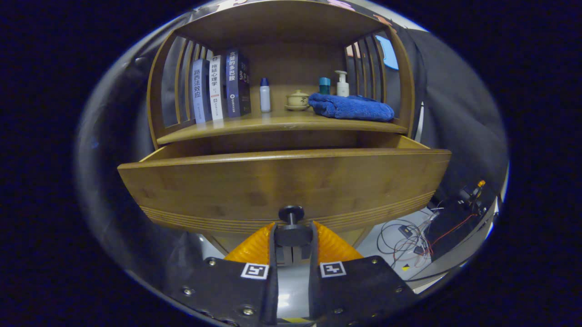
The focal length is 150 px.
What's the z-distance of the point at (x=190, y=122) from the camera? 33.2 centimetres
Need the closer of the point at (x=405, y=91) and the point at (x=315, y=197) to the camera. The point at (x=315, y=197)
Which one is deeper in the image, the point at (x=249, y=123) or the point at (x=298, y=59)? The point at (x=298, y=59)
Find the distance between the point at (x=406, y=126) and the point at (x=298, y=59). 47.8 centimetres
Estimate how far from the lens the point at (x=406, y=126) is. 24.7 centimetres
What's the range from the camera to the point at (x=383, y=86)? 27.7 centimetres
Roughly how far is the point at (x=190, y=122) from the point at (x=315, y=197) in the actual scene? 41.3 centimetres
